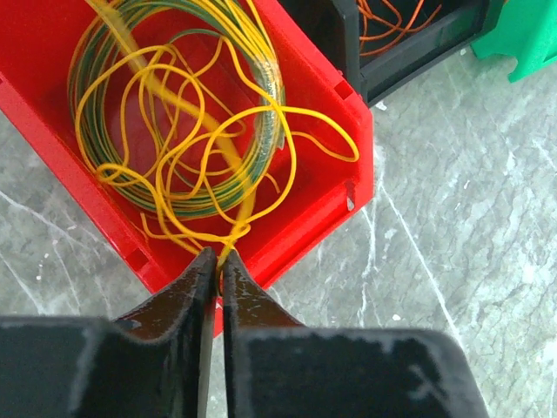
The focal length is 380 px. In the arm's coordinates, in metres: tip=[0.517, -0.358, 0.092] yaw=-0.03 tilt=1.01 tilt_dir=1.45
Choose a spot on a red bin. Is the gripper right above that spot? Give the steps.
Red bin: pixel (23, 96)
Going straight down, the gripper lands at: (207, 254)
Offset right in the picture ≈ -0.078 m
Offset up in the picture ≈ 0.062 m
Picture right, in the arm's axes = (cos(yaw), sin(yaw)) = (cos(-0.03), sin(-0.03)) = (1.000, -0.030)
Picture up, in the arm's axes = (-sin(yaw), cos(yaw)) = (0.030, 1.000)
Move = offset right × picture right + offset up × picture up = -0.078 × (1.000, -0.030) + 0.062 × (0.030, 1.000) = (-0.076, 0.064) m
Target = tip + move = (0.517, -0.358) + (-0.076, 0.064) = (0.441, -0.294) m
Length of the move = √((-0.076)² + 0.064²) = 0.099 m
Lined up (within 0.02 m)? 0.099 ≥ 0.02, so no
